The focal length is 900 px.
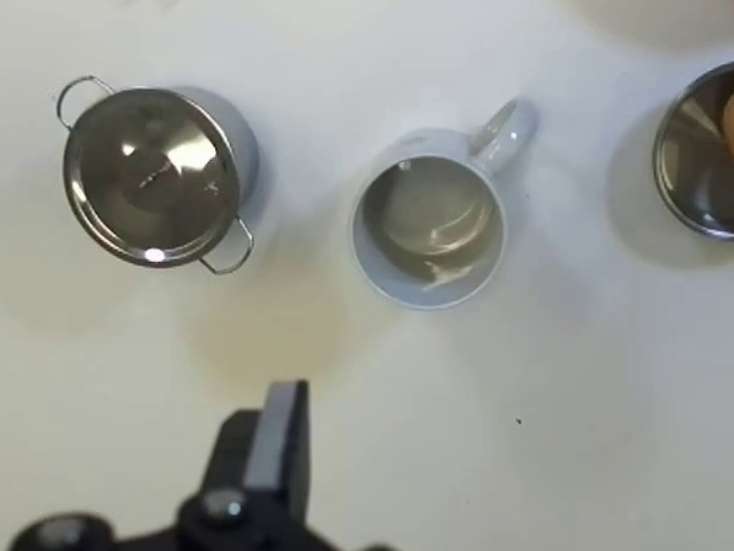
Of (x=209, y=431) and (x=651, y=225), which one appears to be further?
(x=209, y=431)

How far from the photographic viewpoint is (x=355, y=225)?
0.49m

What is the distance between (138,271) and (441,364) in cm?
20.7

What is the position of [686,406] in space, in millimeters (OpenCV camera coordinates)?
(201, 83, 561)

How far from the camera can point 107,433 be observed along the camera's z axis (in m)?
0.63

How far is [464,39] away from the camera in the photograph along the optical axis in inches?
20.46

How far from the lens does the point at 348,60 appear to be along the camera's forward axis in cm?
53.3

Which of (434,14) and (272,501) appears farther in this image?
(434,14)

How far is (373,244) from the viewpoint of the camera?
511 mm

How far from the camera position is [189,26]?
54.4 centimetres

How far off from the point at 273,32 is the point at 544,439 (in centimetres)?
30.5

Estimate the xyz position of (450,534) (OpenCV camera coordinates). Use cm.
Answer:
(5.8, 17.9, 61.2)

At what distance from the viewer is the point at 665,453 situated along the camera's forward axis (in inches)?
22.51

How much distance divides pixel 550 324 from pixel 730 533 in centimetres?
18.9

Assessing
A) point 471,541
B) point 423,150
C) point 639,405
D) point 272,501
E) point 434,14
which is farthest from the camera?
point 471,541

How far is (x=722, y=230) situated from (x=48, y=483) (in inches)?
19.26

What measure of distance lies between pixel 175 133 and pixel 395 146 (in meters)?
0.12

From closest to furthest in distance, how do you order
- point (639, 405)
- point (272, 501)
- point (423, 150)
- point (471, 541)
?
point (272, 501) < point (423, 150) < point (639, 405) < point (471, 541)

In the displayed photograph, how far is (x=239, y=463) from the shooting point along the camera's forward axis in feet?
0.43

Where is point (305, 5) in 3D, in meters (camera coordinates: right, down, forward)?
(-0.035, -0.155, 0.530)

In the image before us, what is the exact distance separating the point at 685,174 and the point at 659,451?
0.18 meters

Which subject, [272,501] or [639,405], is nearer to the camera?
[272,501]

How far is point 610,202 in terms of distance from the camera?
1.745 feet
